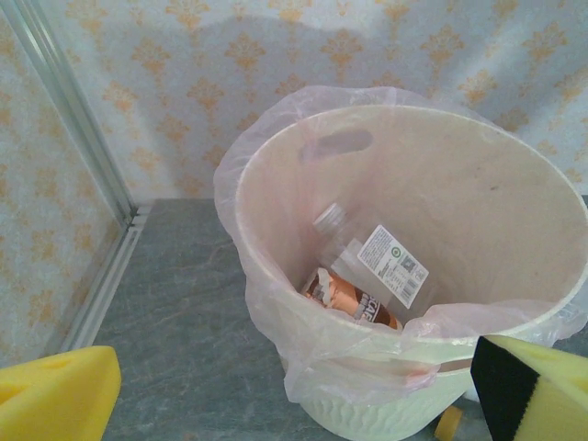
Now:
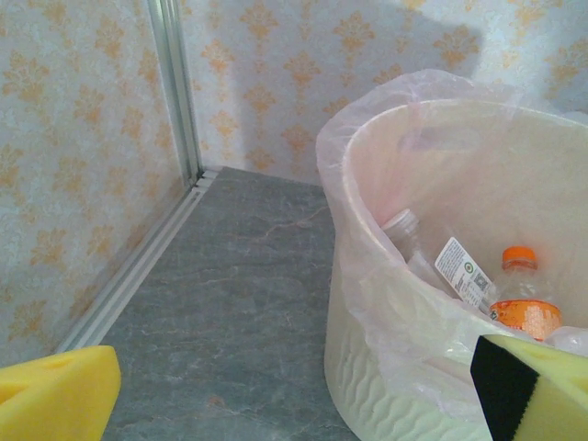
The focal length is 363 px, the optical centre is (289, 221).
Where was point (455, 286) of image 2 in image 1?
[378, 273]
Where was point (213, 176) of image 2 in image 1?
[147, 211]
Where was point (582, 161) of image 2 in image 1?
[457, 144]
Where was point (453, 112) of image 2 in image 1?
[340, 122]
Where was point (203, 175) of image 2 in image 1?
[137, 213]
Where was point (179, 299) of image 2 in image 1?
[136, 345]
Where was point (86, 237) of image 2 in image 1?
[25, 309]
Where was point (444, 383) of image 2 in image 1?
[358, 385]
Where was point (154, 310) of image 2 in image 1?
hidden
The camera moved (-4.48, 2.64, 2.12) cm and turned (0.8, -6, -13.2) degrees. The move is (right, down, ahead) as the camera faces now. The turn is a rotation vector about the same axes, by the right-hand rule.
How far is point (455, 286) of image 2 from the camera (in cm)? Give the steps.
Match in image 1: (378, 273)
Lens distortion: small
Without the rotation = (378, 273) rotated by (-0.8, 6, 13.2) degrees = (404, 304)
Disparity in x = 404 - 455 = -51 px
Pixels from centre = 404 - 289 = 115 px
Depth = (focal length * move right - pixels from centre * move ahead) / disparity = (363 * (-4.48) - 115 * 2.12) / (-51) = (-1626.24 - 243.8) / (-51) = -1870.04 / (-51) = 36.7 cm
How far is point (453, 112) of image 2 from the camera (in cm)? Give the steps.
Match in image 1: (340, 122)
Lens distortion: small
Without the rotation = (340, 122) rotated by (-0.8, 6, 13.2) degrees = (400, 144)
Disparity in x = 400 - 453 = -53 px
Pixels from centre = 400 - 289 = 111 px
Depth = (focal length * move right - pixels from centre * move ahead) / disparity = (363 * (-4.48) - 111 * 2.12) / (-53) = (-1626.24 - 235.32) / (-53) = -1861.56 / (-53) = 35.1 cm
